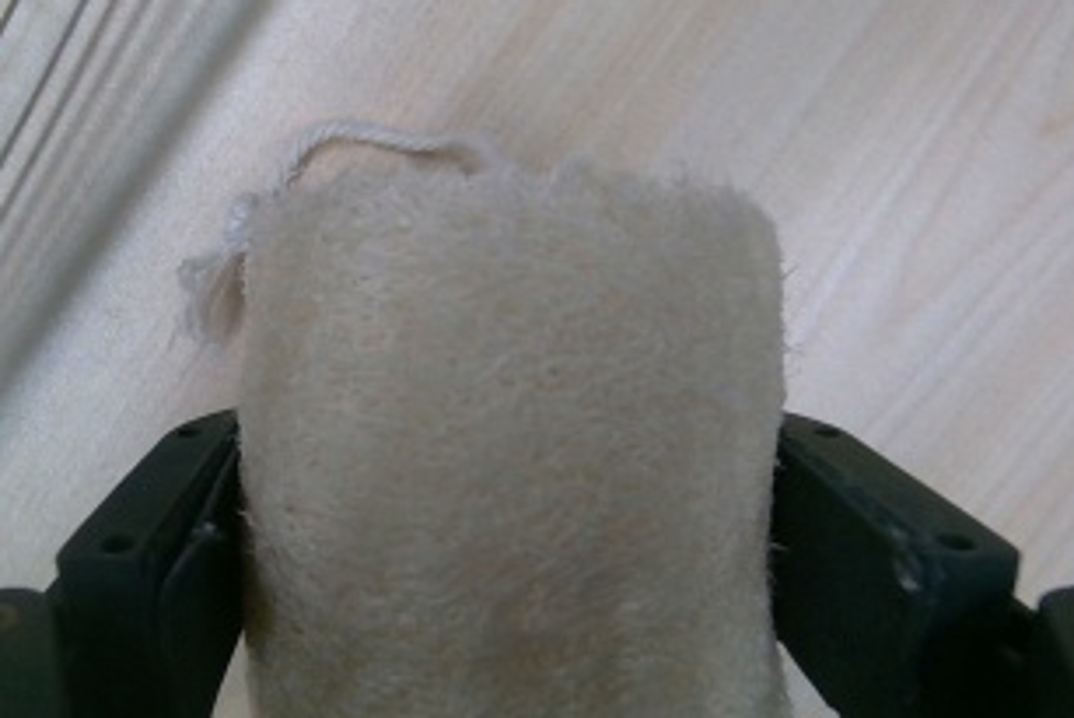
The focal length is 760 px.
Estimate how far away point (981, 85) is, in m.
0.127
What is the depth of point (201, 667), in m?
0.074
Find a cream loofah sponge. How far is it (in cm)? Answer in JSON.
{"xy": [512, 383], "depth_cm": 6.9}
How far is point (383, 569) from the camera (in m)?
0.072
